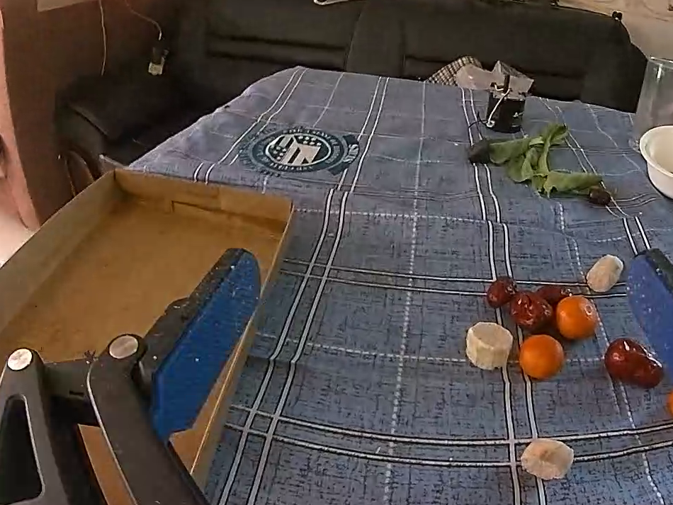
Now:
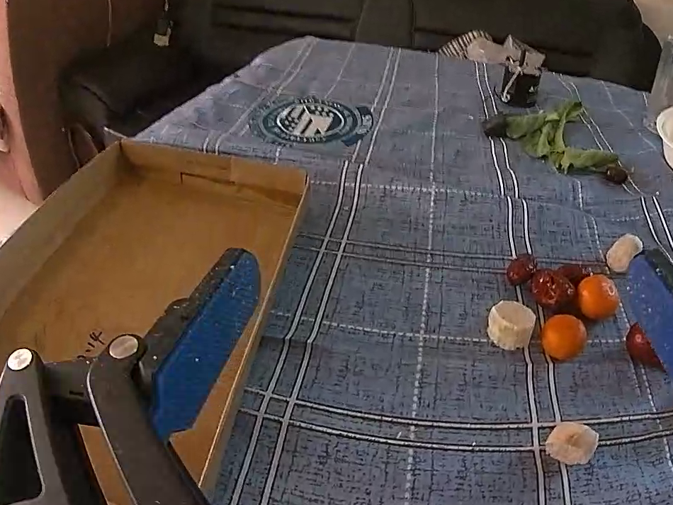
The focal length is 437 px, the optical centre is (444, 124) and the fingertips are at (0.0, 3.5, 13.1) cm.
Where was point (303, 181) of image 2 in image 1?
[289, 209]
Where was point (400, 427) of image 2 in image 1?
[379, 443]
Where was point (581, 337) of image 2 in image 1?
[559, 357]
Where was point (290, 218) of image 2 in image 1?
[276, 245]
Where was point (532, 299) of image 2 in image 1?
[511, 321]
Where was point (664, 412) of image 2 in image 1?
[643, 428]
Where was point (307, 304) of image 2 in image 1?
[292, 327]
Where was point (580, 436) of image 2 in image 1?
[554, 452]
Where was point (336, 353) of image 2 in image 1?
[318, 373]
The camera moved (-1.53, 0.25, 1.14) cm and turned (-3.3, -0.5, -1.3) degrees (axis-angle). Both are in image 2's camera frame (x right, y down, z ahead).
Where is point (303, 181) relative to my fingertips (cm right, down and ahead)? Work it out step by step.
In image 1: (289, 209)
Lens distortion: too large to triangulate
Estimated depth ≈ 35.9 cm
Right of the camera ≈ -12.1 cm
Down from the camera ≈ 4.9 cm
From the fingertips = (right, down, depth) − fingertips = (-12.1, 4.9, 35.9) − (0.0, 3.5, 13.1) = (-12.1, 1.4, 22.8) cm
Would the fingertips close on that exact spot? no
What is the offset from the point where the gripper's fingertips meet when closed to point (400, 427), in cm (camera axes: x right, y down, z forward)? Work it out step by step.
In image 1: (379, 443)
Lens distortion: too large to triangulate
Estimated depth ≈ 20.4 cm
Right of the camera ≈ -2.5 cm
Down from the camera ≈ 17.3 cm
From the fingertips = (right, down, depth) − fingertips = (-2.5, 17.3, 20.4) − (0.0, 3.5, 13.1) = (-2.5, 13.8, 7.3) cm
Would the fingertips close on that exact spot? no
